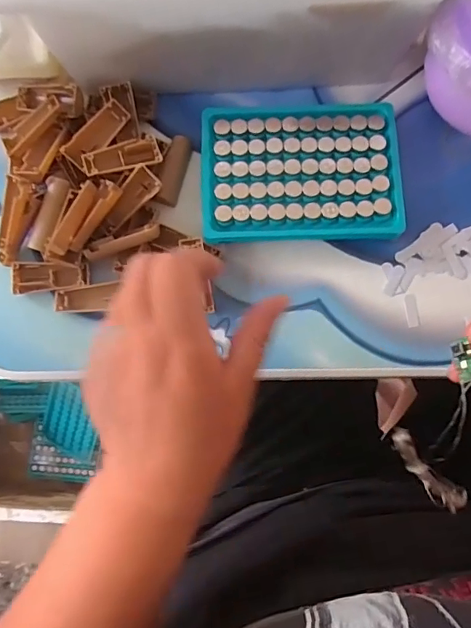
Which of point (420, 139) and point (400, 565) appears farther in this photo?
point (420, 139)

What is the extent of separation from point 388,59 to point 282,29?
0.304ft

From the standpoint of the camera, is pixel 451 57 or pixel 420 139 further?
pixel 420 139

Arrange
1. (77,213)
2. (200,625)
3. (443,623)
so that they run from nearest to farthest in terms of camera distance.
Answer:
(443,623), (200,625), (77,213)

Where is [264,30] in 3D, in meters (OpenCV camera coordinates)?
(0.018, -0.178, 0.308)

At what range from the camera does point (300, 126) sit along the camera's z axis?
33.7 cm

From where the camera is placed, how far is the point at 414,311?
331 millimetres

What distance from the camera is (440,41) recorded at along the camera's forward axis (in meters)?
0.296

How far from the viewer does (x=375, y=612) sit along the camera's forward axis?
0.205 meters

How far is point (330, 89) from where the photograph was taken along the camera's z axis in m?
0.367

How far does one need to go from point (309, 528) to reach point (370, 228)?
20.7 centimetres

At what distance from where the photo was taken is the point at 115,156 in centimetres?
32.8

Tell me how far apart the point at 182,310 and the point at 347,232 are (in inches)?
6.20

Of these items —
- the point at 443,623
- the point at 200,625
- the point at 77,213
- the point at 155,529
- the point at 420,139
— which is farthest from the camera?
the point at 420,139

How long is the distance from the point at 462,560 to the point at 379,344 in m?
0.146

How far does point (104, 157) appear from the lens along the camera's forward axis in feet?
1.074

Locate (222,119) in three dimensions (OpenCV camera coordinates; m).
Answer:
(-0.009, -0.133, 0.336)

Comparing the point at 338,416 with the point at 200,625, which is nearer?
the point at 200,625

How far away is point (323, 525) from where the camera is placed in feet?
1.106

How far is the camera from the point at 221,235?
0.331 m

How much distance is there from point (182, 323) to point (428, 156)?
0.239 meters

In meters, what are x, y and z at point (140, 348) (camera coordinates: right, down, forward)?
(-0.044, 0.016, 0.226)

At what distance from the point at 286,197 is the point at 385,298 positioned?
0.095 metres
